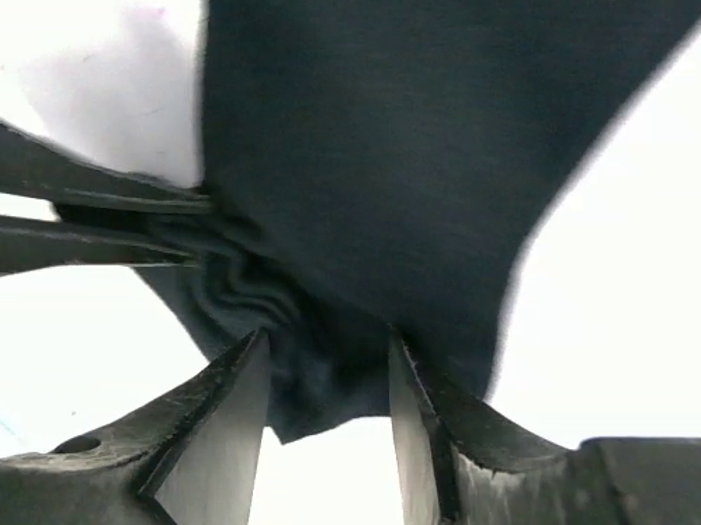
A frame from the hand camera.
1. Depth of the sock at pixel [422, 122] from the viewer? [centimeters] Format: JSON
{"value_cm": 11.6}
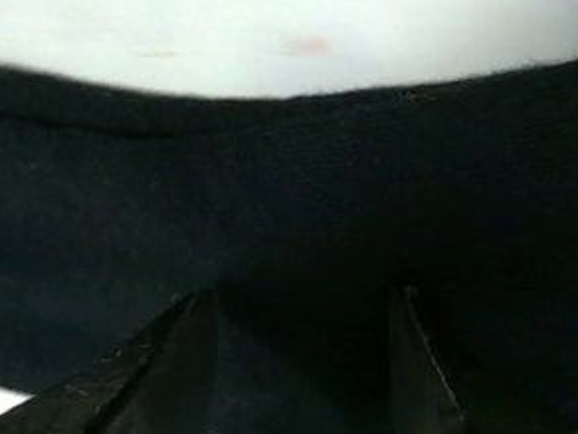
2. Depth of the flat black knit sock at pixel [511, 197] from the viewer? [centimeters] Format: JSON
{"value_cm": 11.7}
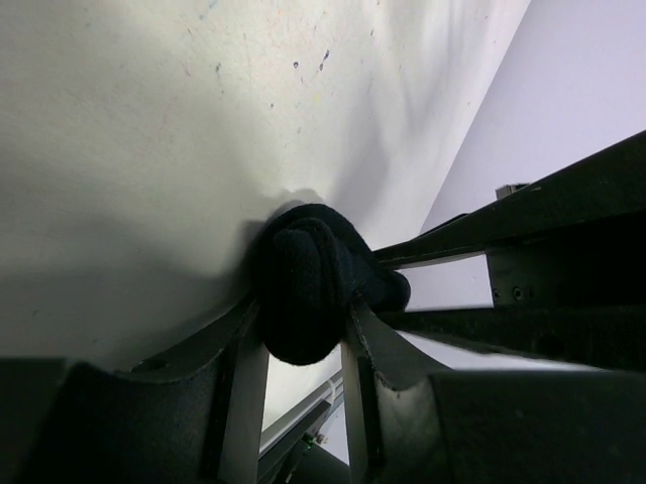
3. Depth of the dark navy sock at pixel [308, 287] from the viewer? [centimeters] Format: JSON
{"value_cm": 11.8}
